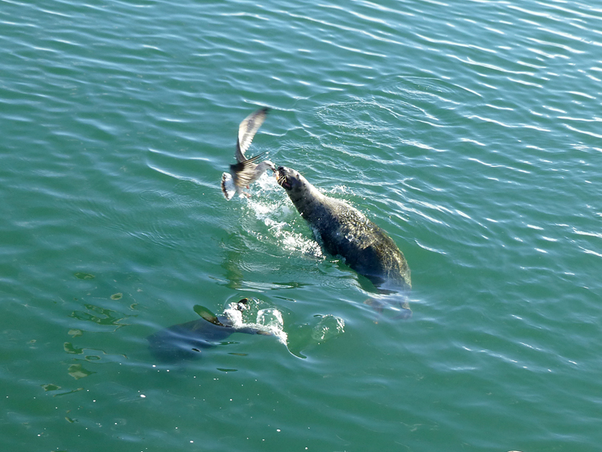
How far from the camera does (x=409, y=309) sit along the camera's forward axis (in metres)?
8.90

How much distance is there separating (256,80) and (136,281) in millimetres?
6556

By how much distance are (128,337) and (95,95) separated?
20.5 feet

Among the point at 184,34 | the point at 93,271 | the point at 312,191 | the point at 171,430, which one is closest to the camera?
the point at 171,430

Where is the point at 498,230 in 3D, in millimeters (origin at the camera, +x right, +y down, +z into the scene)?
(3172, 77, 10700)

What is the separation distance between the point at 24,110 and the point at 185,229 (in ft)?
13.7

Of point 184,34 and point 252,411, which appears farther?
point 184,34

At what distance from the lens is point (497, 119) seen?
13811 mm

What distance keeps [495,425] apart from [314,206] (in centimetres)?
435

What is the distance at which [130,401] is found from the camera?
7028 millimetres

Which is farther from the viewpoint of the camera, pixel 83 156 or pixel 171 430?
pixel 83 156

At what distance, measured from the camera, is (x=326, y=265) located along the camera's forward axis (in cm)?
978

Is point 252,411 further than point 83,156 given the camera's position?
No

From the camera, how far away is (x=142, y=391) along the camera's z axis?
7165 mm

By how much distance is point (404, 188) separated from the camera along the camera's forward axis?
37.4ft

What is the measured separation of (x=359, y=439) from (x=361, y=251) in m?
3.33

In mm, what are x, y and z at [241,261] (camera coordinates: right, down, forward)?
(-840, 502, 9426)

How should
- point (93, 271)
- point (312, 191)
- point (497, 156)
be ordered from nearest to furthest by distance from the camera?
point (93, 271) → point (312, 191) → point (497, 156)

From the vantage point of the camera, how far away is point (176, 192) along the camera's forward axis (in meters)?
10.6

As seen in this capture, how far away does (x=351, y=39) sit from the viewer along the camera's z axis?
16.2m

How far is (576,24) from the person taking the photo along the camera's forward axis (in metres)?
18.3

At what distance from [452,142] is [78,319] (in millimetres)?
7902

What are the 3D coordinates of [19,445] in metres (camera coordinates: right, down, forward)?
(-2.73, 2.12, 6.44)
